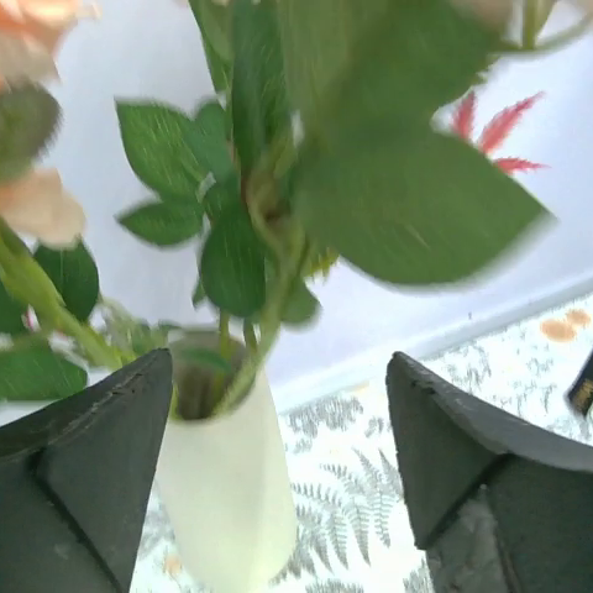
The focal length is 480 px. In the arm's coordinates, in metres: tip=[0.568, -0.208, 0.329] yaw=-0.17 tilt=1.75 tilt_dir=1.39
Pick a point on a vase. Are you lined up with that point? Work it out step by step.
Vase: at (224, 487)
Going straight down, the gripper lands: below the image
Gap right in the image ≈ -0.039 m
Gap up in the image ≈ 0.043 m
Image right, in the arm's axes = (cos(yaw), sin(yaw)) = (cos(-0.17), sin(-0.17)) = (0.986, -0.169)
Image up, in the arm's axes = (-sin(yaw), cos(yaw)) = (0.169, 0.986)
Move = gap right · image right + gap up · image up = -0.039 · (0.986, -0.169) + 0.043 · (0.169, 0.986) = (-0.031, 0.049) m
New position = tip + move = (0.568, -0.208) + (-0.031, 0.049) = (0.537, -0.159) m
Length of the move = √((-0.031)² + 0.049²) = 0.058 m
Lined up (within 0.02 m)? 0.058 ≥ 0.02, so no
